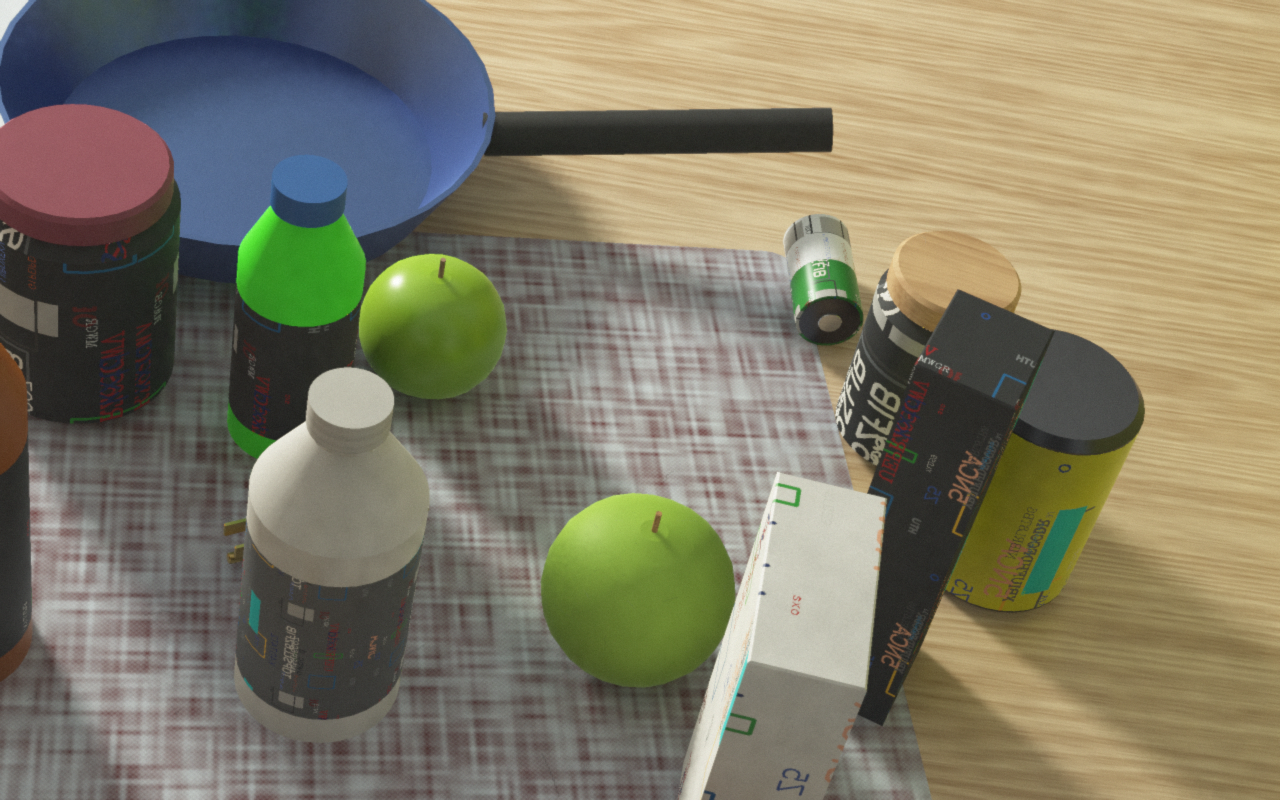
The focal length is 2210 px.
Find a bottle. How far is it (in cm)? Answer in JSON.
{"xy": [330, 565], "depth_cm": 78.9}
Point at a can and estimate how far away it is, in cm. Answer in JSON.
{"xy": [1050, 479], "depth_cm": 91.2}
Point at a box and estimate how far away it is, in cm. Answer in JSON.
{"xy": [942, 471], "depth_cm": 81.9}
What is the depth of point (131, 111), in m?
1.106
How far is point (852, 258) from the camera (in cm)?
109.1
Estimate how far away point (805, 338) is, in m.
1.076
